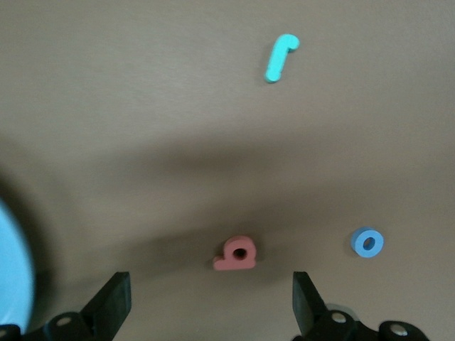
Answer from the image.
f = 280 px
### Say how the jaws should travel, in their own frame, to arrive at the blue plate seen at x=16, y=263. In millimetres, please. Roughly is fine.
left 133 mm, then up 0 mm, then forward 20 mm

